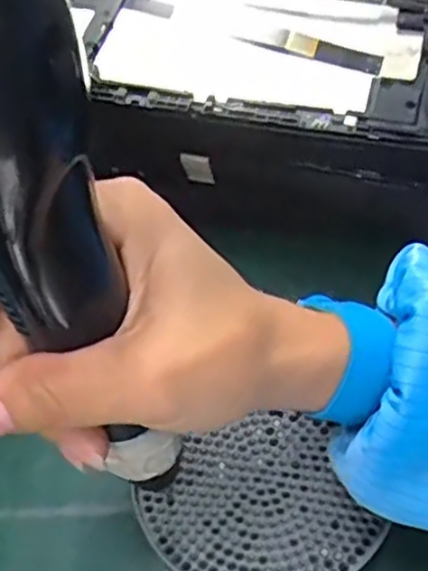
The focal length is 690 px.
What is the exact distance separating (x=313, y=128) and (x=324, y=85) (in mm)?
48

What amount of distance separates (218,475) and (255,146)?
0.156 metres

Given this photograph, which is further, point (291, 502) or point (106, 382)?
point (291, 502)

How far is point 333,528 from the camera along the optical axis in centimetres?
28.7

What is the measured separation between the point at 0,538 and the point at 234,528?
0.342 ft

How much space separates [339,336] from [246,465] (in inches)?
3.99

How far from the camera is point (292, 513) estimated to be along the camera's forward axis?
29.2 cm

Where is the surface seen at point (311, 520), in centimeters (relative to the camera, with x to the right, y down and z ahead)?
(4.2, 10.1, 28.9)

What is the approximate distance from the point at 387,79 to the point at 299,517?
0.203 m

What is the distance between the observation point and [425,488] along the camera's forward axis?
0.235m

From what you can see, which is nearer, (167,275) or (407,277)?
(167,275)

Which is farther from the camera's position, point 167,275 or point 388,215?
point 388,215

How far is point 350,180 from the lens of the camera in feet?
1.106

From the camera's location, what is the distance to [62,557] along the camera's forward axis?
295mm

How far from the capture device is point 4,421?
7.56 inches

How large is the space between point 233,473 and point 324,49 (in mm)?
211

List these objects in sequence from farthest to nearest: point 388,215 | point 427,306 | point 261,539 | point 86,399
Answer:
point 388,215 > point 261,539 > point 427,306 > point 86,399

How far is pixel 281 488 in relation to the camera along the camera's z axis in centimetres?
29.8

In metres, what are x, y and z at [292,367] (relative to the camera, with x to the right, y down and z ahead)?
(0.025, 0.026, 0.220)

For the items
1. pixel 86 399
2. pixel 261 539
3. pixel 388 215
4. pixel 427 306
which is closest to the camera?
pixel 86 399

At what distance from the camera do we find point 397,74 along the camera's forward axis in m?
0.328

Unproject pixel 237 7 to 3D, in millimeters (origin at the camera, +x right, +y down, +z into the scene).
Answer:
(13, -149, 383)

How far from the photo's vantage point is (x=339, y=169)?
33.4cm
